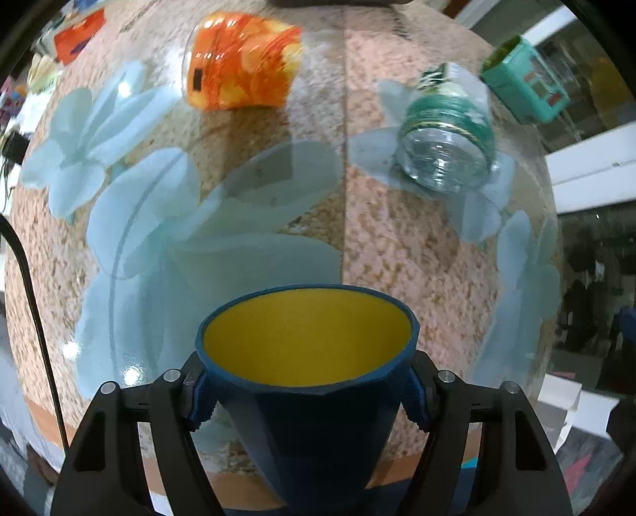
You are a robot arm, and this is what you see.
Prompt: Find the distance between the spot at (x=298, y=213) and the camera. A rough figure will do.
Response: Approximately 14 centimetres.

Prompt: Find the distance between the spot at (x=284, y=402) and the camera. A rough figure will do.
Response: Approximately 5 centimetres.

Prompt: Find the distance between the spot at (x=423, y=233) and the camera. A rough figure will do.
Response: Approximately 15 centimetres.

